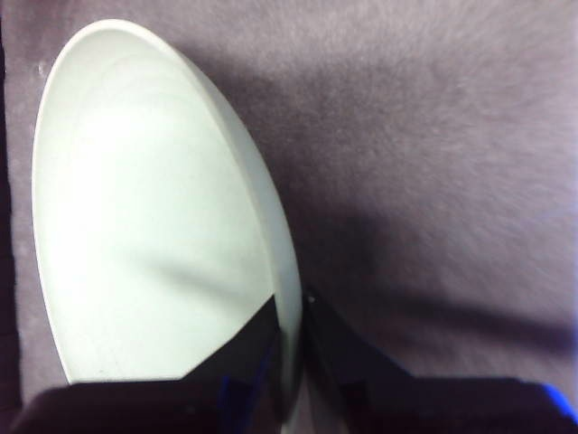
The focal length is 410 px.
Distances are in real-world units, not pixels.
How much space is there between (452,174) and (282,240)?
0.07 metres

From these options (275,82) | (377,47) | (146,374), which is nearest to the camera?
(377,47)

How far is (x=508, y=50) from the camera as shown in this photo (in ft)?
0.42

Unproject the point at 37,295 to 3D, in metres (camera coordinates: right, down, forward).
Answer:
(-0.188, 0.056, 0.300)

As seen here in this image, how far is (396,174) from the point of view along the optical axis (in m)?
0.15

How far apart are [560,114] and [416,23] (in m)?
0.06

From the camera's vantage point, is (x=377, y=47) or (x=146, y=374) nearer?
(x=377, y=47)

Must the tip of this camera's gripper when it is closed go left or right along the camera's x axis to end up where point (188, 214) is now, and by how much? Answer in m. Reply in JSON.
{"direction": "left", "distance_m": 0.046}

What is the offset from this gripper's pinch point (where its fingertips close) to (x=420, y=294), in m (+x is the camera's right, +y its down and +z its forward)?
(0.044, 0.000, 0.014)

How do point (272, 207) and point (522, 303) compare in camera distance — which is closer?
point (272, 207)

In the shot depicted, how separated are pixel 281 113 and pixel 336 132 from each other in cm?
2.7

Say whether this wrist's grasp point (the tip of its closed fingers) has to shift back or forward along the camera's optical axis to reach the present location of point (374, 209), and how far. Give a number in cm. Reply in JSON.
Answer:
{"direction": "forward", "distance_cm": 2.0}

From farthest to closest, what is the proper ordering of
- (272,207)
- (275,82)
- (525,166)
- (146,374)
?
(146,374) → (275,82) → (525,166) → (272,207)

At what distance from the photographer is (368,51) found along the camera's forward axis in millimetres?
151

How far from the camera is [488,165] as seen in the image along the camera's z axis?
132 mm

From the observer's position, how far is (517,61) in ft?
0.41

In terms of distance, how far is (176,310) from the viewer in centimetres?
19.3

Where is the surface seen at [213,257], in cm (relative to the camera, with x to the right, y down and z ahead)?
(-3.4, 1.6, 17.0)

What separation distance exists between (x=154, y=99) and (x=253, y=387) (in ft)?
0.43

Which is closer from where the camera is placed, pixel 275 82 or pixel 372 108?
pixel 372 108

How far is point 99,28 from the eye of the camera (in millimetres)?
153

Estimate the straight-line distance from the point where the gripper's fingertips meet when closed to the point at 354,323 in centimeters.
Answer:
3.9

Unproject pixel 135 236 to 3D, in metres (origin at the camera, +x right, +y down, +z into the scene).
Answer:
(-0.079, 0.009, 0.203)

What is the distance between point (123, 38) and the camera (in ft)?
0.50

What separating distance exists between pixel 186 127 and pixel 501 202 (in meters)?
0.12

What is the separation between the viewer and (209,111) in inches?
4.21

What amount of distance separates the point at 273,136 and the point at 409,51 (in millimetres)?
63
